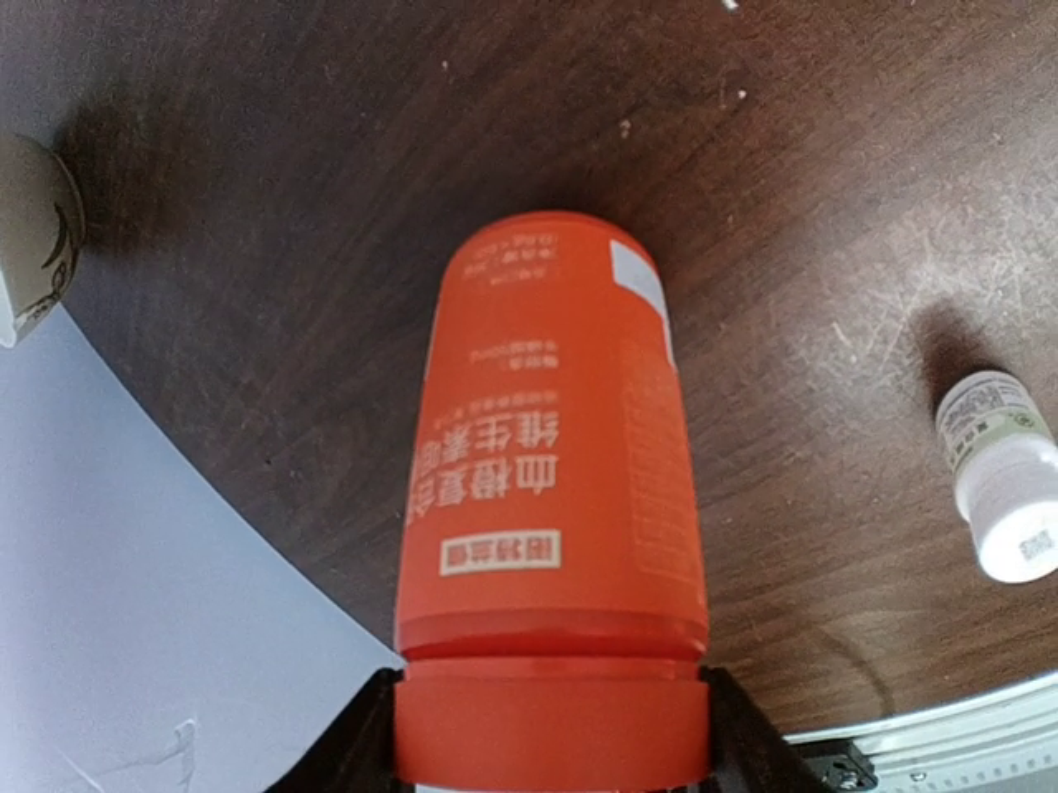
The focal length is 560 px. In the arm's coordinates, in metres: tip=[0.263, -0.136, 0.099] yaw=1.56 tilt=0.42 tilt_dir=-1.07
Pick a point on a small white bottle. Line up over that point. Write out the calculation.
Small white bottle: pixel (1000, 450)
Where the gripper would land: (664, 418)
Offset right in the image ~ 0.083 m
Offset up in the image ~ 0.035 m (measured parallel to the ground, though from here the point appears below the landing spot)
Image right, in the arm's axes = (cos(yaw), sin(yaw)) = (cos(1.56), sin(1.56)) = (0.011, 1.000)
Image up, in the arm's axes = (-sin(yaw), cos(yaw)) = (-1.000, 0.011)
Move = offset right * image right + offset up * image up = 0.083 * (0.011, 1.000) + 0.035 * (-1.000, 0.011) = (-0.034, 0.083) m
Target = tip + move = (0.263, -0.136) + (-0.034, 0.083) = (0.229, -0.053) m
Distance to move = sqrt((-0.034)**2 + 0.083**2) = 0.090 m
Already lined up (within 0.02 m)? 0.090 >= 0.02, so no
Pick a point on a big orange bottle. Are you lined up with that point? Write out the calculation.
Big orange bottle: pixel (552, 595)
Where the gripper would land: (664, 418)
Offset right in the image ~ 0.001 m
Offset up in the image ~ 0.036 m (measured parallel to the ground, though from here the point appears below the landing spot)
Image right, in the arm's axes = (cos(yaw), sin(yaw)) = (cos(1.56), sin(1.56)) = (0.011, 1.000)
Image up, in the arm's axes = (-sin(yaw), cos(yaw)) = (-1.000, 0.011)
Move = offset right * image right + offset up * image up = 0.001 * (0.011, 1.000) + 0.036 * (-1.000, 0.011) = (-0.036, 0.001) m
Target = tip + move = (0.263, -0.136) + (-0.036, 0.001) = (0.227, -0.135) m
Distance to move = sqrt((-0.036)**2 + 0.001**2) = 0.036 m
Lined up (within 0.02 m)? 0.036 >= 0.02, so no
